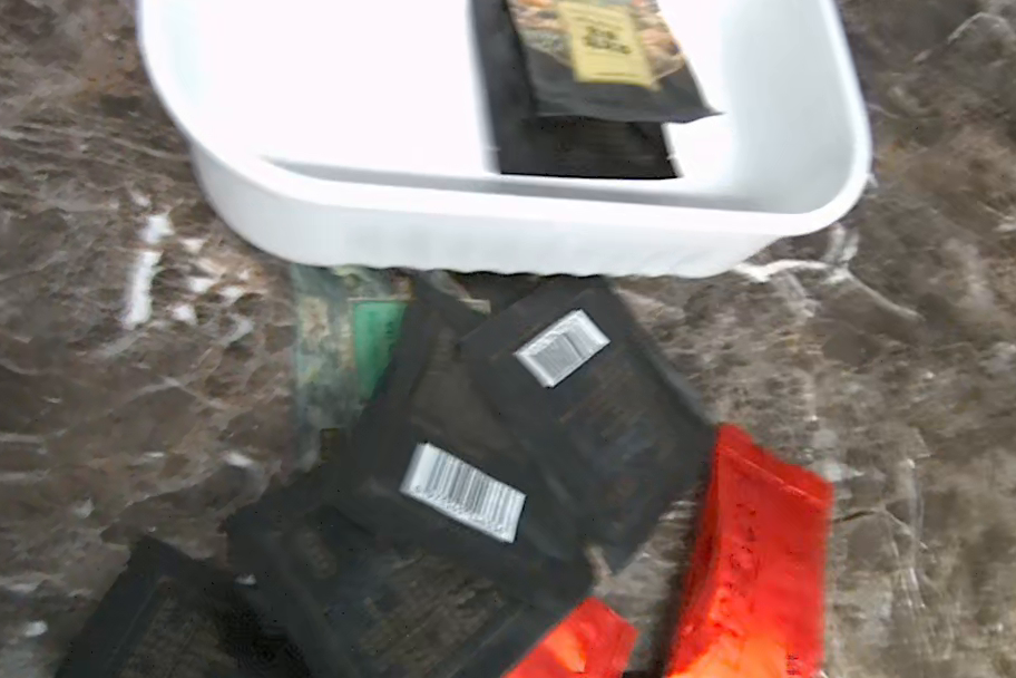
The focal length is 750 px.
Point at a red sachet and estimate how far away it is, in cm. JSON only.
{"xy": [743, 669], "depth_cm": 24.5}
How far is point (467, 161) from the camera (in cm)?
28.9
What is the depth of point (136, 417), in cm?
22.4
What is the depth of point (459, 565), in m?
0.219
